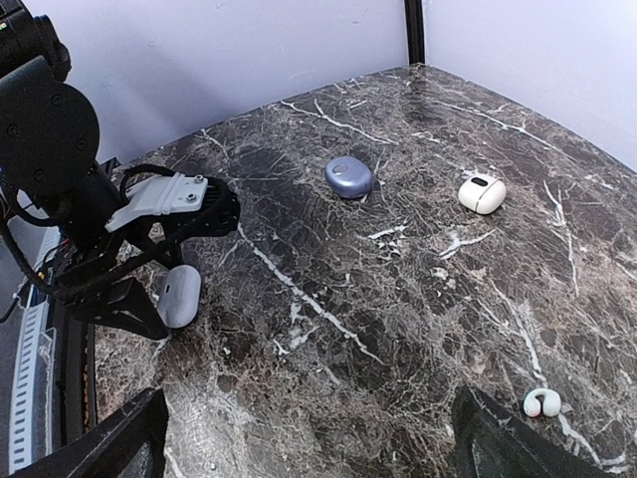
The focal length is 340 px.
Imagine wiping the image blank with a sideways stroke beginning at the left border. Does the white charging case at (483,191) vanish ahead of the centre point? no
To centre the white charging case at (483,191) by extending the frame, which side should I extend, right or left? right
